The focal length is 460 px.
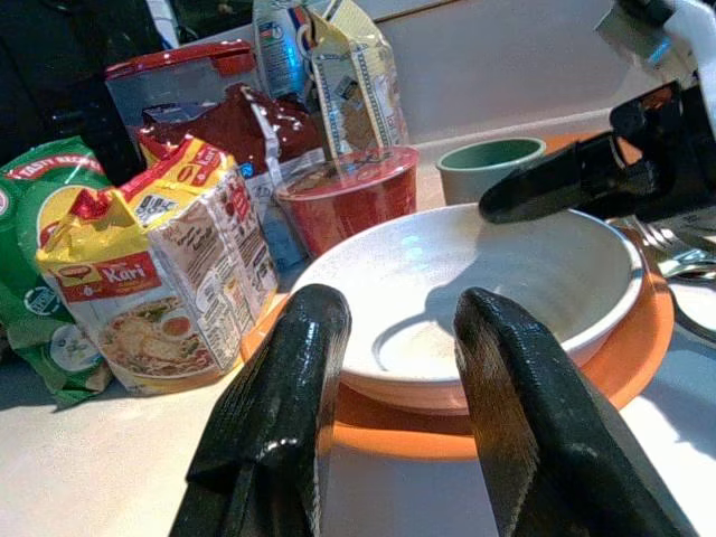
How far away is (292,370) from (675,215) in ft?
0.648

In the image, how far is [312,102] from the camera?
48.9 centimetres

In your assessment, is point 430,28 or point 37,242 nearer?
point 37,242

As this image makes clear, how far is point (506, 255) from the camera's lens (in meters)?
0.272

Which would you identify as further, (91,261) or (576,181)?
(91,261)

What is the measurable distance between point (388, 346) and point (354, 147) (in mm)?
295

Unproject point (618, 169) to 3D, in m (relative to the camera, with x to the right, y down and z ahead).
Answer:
(0.115, -0.045, 0.201)

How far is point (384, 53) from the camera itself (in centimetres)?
49.5

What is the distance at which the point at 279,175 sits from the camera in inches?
16.94

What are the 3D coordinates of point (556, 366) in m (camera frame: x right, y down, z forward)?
(0.029, 0.014, 0.068)

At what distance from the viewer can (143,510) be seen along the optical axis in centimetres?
23.2

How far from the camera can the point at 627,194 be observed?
208 millimetres

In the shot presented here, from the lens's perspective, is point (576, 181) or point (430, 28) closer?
point (576, 181)

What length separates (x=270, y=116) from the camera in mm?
438

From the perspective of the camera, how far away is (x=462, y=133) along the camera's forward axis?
2.017 feet

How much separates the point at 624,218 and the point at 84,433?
0.348 meters

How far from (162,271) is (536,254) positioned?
0.216m

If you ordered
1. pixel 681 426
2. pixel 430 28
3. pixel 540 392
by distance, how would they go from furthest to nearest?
pixel 430 28
pixel 681 426
pixel 540 392

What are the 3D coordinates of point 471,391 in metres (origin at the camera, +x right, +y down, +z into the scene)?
(0.023, 0.025, 0.096)

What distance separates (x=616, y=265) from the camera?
201 millimetres

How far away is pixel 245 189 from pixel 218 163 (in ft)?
0.101

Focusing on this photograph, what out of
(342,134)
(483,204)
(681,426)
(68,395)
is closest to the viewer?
(681,426)

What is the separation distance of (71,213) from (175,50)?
237mm
